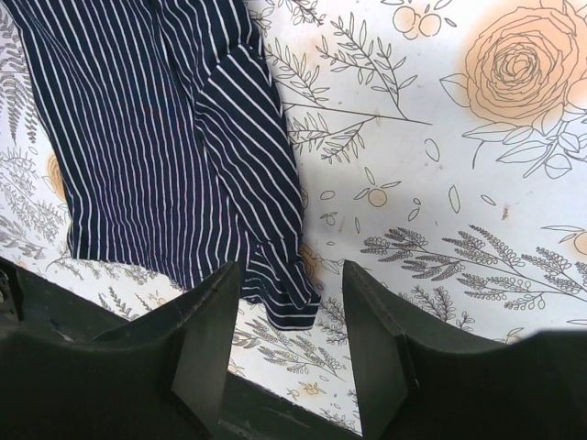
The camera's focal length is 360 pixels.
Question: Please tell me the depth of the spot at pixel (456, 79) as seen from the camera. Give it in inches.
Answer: About 5.7 inches

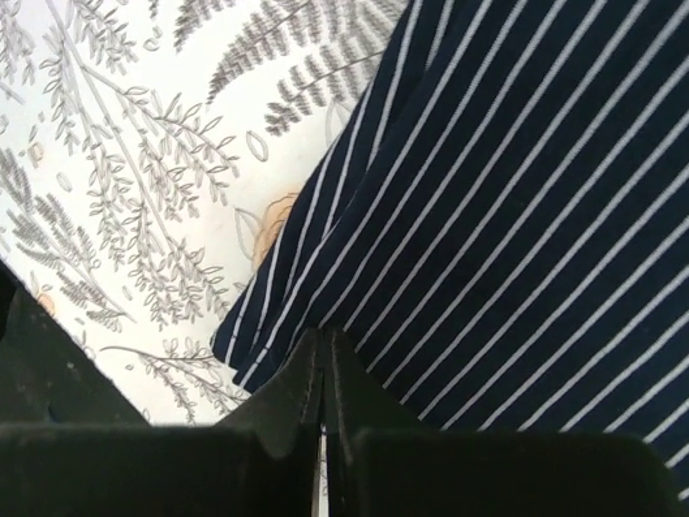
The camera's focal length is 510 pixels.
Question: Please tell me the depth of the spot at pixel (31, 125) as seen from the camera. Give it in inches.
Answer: About 7.4 inches

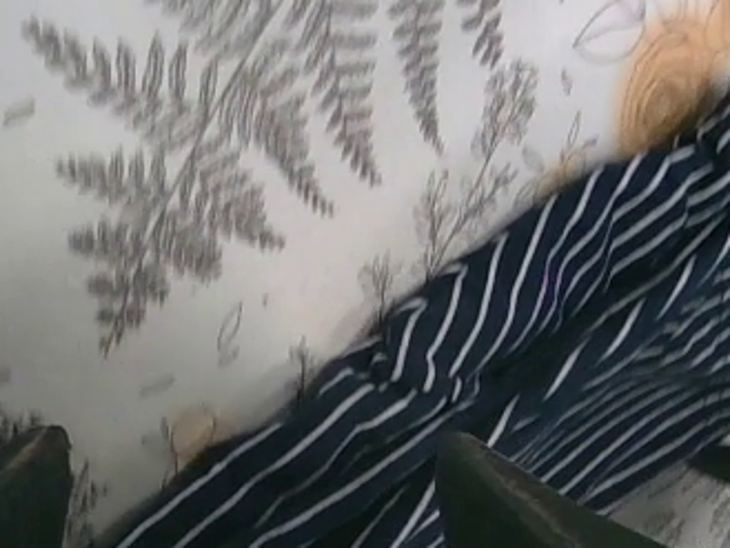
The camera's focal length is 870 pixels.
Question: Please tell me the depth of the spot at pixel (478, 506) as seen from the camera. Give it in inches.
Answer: About 4.8 inches

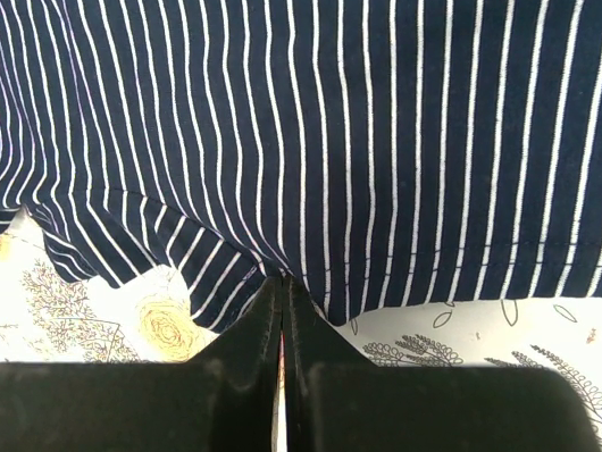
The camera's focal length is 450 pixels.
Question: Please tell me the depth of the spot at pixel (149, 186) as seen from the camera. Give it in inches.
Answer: About 6.1 inches

